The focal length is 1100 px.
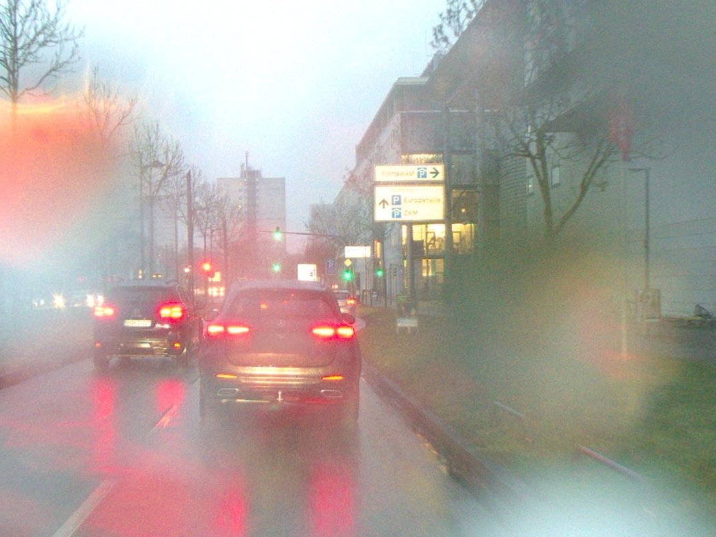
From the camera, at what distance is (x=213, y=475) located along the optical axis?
11.6 metres

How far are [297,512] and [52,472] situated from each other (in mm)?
3403

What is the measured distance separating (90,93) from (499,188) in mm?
14259

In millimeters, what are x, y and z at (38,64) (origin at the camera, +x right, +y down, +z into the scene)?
(-6918, -4225, 23558)

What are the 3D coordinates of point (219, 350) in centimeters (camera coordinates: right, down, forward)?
(-148, 84, 1167)

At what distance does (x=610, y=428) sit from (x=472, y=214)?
70.4ft

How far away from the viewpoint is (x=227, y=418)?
11657 millimetres

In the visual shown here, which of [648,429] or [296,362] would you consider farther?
[296,362]

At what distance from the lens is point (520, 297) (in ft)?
102

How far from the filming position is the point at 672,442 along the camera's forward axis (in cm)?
969

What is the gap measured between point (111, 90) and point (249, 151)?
317 inches

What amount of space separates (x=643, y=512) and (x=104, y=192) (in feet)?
103

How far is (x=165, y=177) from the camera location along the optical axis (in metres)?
48.2

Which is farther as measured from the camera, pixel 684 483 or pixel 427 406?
pixel 427 406

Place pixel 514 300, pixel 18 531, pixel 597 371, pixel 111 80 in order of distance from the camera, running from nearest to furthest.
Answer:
pixel 18 531 < pixel 597 371 < pixel 514 300 < pixel 111 80

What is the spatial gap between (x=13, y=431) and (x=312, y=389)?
3.24m

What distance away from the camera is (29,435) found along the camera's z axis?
11.4 metres

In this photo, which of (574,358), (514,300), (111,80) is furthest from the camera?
(111,80)

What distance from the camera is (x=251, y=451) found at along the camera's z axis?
38.3 ft

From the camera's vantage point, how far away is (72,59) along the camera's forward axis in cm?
2400

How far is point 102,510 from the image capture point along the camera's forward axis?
7405 mm

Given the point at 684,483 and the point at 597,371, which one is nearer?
the point at 684,483

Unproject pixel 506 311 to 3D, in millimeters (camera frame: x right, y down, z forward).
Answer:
(4167, 1159, 31308)
